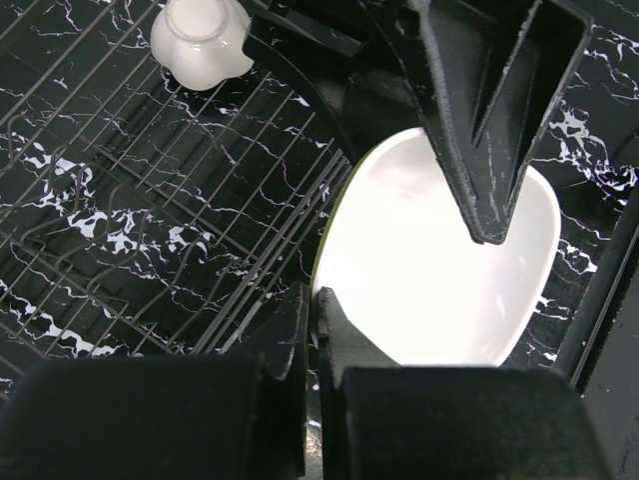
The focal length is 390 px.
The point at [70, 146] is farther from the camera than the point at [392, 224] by 22 centimetres.
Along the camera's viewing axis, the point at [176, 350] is 36 centimetres out.
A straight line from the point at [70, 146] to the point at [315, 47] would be 32 centimetres long.
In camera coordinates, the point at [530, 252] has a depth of 16 centimetres.
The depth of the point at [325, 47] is 17 centimetres.
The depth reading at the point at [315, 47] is 17 centimetres.
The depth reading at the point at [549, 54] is 14 centimetres.
